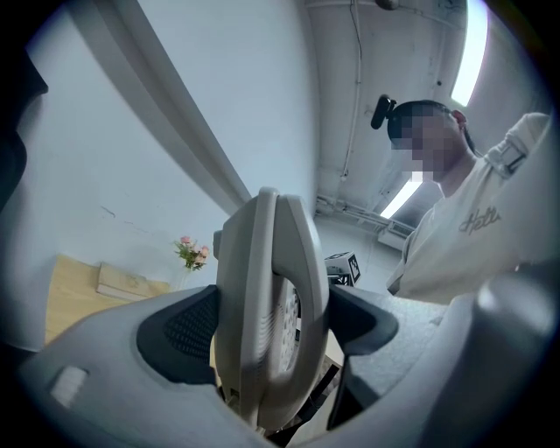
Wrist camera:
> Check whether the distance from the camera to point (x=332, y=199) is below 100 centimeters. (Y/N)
N
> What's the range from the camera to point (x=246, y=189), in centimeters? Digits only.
79.3
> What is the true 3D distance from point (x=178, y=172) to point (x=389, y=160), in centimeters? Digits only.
257.4
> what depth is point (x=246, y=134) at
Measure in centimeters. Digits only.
61.1
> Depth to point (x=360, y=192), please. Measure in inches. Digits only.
94.7
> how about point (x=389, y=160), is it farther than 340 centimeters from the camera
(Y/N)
N
